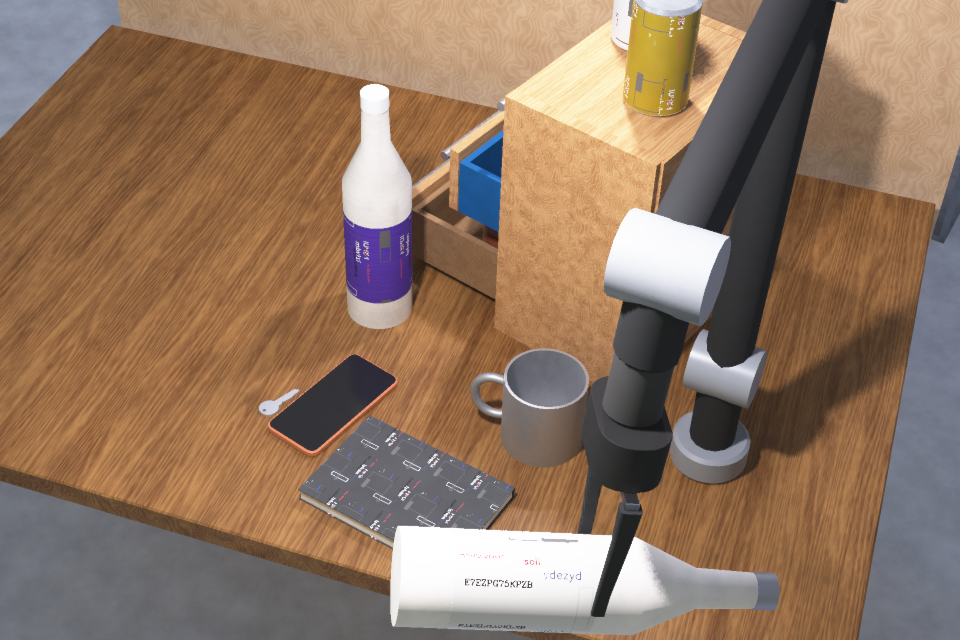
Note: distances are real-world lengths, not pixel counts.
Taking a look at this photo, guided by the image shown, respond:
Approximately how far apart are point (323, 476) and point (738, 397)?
1.408ft

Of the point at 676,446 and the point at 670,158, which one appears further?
the point at 676,446

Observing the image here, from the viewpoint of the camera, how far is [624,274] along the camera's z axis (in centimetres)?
97.3

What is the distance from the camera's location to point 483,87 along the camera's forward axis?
207.9 cm

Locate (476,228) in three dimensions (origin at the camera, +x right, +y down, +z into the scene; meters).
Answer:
(-0.004, -0.112, 1.821)

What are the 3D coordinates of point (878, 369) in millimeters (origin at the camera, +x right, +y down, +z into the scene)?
(453, 56, 1687)

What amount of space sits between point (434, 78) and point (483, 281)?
1.567 feet

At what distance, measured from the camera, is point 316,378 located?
65.02 inches

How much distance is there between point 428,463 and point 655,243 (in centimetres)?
63.4

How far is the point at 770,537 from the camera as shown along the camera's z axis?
150.5 cm

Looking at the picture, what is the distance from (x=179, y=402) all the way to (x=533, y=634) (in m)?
0.473

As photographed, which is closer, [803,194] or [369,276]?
[369,276]

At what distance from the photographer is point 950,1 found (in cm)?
177.4

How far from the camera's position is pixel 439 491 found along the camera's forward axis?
151.7 cm

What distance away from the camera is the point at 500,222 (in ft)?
5.285

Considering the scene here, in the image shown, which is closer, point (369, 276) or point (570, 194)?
point (570, 194)

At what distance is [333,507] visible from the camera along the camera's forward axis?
1.498 metres
